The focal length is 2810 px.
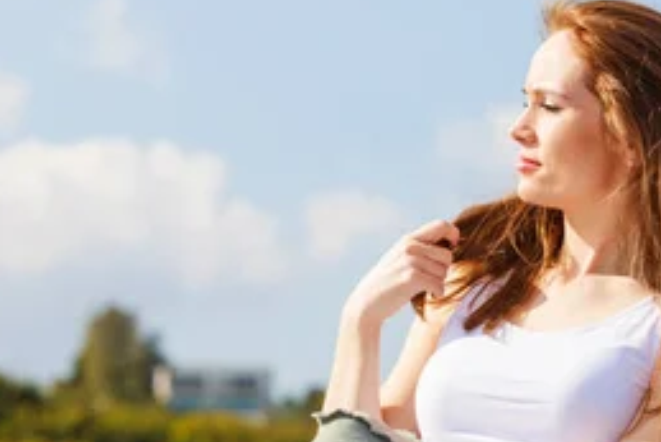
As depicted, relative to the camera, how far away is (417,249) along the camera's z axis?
15.0ft

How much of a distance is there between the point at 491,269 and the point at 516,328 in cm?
22

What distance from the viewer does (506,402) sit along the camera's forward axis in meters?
4.47

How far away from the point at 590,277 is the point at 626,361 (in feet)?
0.94

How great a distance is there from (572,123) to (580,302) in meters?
0.30

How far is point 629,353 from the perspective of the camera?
176 inches

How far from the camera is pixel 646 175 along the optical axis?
4636mm

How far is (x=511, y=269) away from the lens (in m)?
4.83

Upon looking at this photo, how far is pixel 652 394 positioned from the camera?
441 cm

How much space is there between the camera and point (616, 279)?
4679 mm

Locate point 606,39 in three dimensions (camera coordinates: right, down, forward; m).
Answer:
(0.46, -0.30, 4.68)

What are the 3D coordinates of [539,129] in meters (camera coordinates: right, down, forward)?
(0.35, -0.15, 4.67)

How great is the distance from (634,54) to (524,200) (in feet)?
1.11

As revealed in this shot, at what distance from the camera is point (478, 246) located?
4.90m

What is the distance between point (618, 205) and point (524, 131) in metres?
0.20

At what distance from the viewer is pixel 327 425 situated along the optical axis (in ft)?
13.0

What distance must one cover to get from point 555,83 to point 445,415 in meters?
0.60

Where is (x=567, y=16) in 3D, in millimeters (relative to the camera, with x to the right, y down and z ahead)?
(403, -347, 4775)
